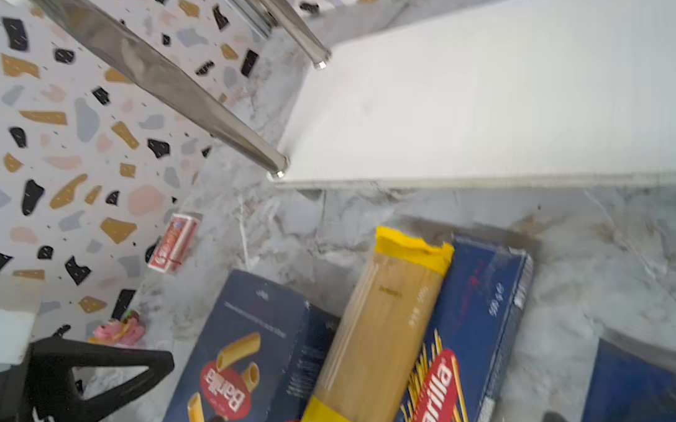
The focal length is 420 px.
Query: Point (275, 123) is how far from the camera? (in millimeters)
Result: 698 millimeters
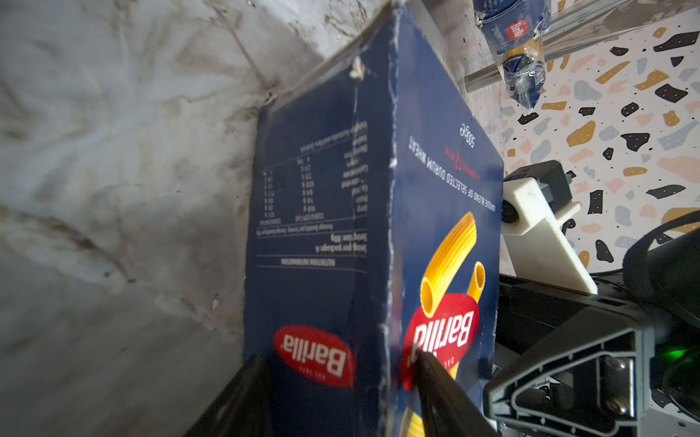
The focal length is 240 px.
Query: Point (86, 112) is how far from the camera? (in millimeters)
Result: 70 millimeters
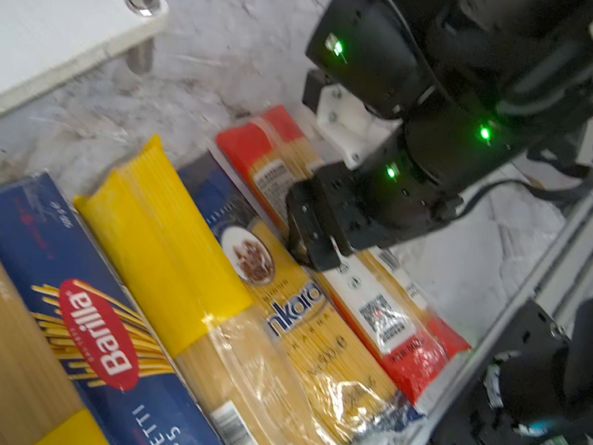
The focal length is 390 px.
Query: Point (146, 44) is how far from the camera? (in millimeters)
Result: 389 millimeters
